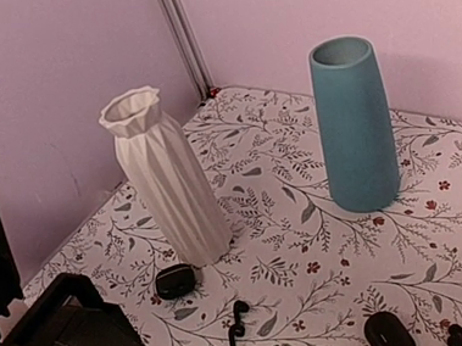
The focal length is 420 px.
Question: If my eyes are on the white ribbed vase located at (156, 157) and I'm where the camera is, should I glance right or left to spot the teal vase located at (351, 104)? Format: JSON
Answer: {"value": "right"}

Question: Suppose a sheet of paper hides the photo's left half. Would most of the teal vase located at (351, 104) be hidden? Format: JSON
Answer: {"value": "no"}

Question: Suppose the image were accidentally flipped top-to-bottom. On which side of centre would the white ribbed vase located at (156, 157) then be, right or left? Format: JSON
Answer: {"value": "left"}

